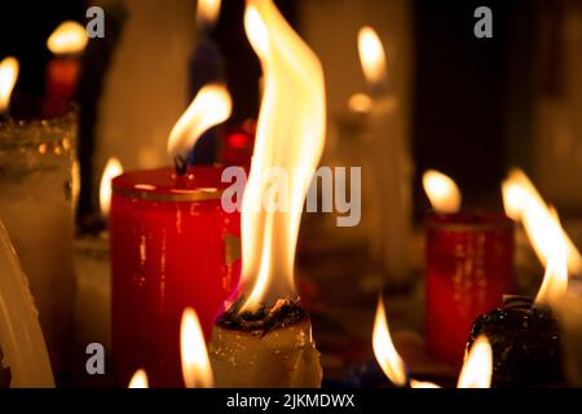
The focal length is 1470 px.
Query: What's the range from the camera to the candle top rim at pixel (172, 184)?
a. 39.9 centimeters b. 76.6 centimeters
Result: b. 76.6 centimeters
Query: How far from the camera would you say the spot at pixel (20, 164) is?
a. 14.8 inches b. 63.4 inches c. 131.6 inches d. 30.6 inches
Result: d. 30.6 inches
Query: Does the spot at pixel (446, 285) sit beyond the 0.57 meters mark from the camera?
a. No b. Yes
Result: b. Yes
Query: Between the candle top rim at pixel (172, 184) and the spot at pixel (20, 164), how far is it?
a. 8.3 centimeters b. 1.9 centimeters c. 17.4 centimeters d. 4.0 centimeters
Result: a. 8.3 centimeters
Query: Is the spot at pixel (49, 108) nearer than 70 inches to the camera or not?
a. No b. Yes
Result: b. Yes
